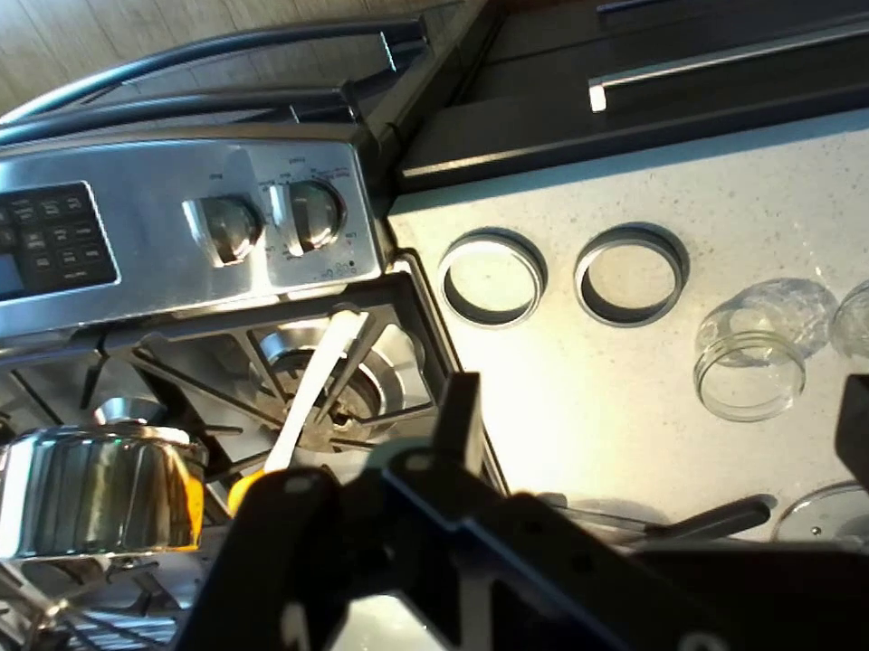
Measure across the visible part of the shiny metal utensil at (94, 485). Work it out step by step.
Real size ≈ 11.1 cm
Edge pixels: (92, 426), (97, 555)
Size in the image = √((97 − 92)² + (555 − 426)²) = 129 px
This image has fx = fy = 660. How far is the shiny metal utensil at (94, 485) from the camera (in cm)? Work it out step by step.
Distance = focal length × real size / size in the image = 660 × 11.1 / 129 = 56.8 cm
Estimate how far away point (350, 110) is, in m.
0.614
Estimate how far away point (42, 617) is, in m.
0.850
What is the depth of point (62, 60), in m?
1.400
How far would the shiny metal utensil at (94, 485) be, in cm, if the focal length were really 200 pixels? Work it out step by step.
Distance = focal length × real size / size in the image = 200 × 11.1 / 129 = 17.2 cm
